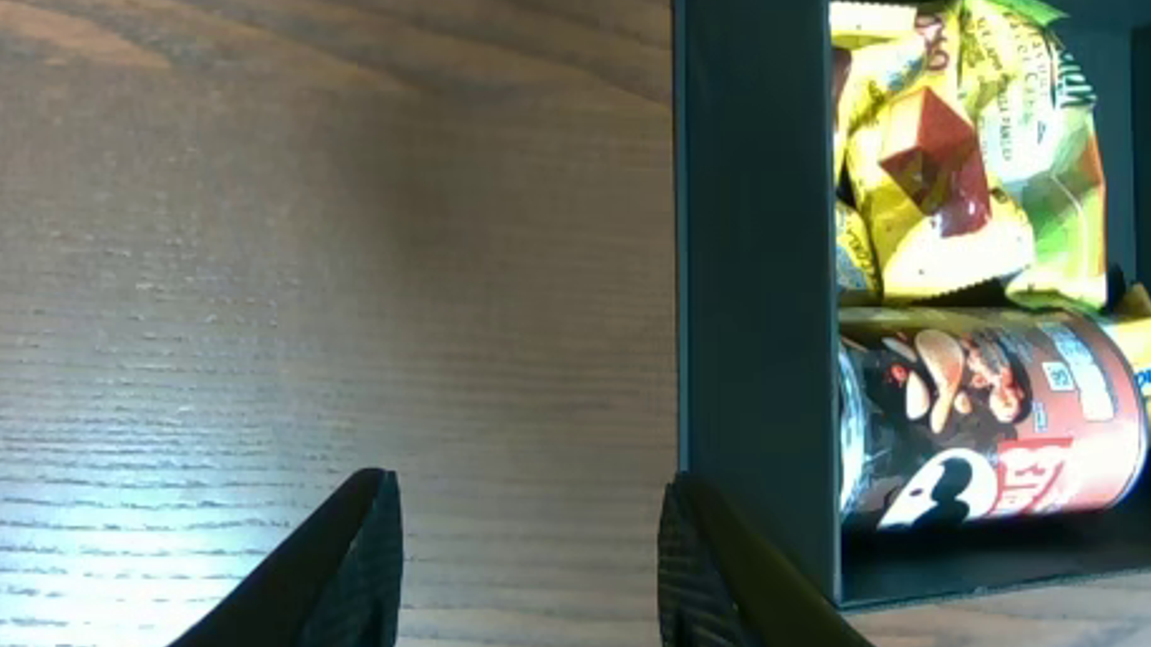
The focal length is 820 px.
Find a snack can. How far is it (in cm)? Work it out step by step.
Pixel: (991, 426)
Edges: (993, 310), (993, 517)
Size in the image = 517 - 310 = 207 px
Real size ≈ 5.9 cm
Depth = focal length · real size / size in the image = 820 · 5.9 / 207 = 23.4 cm
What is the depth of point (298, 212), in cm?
24.7
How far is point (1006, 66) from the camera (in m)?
0.271
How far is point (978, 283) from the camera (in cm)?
26.2
